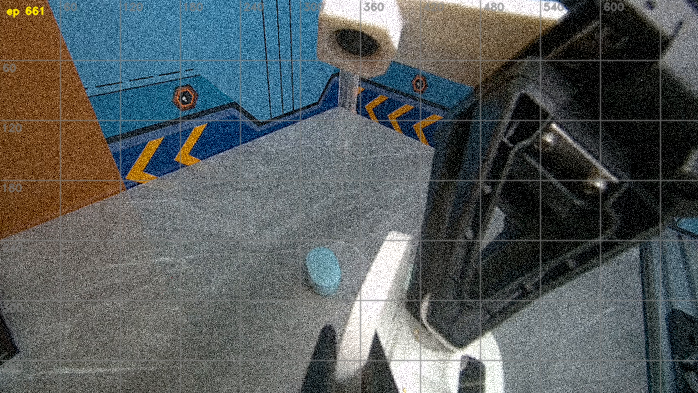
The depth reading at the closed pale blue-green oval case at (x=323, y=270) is 36 cm.
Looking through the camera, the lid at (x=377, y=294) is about 9 cm away.
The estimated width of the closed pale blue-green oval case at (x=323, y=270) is 4 cm.
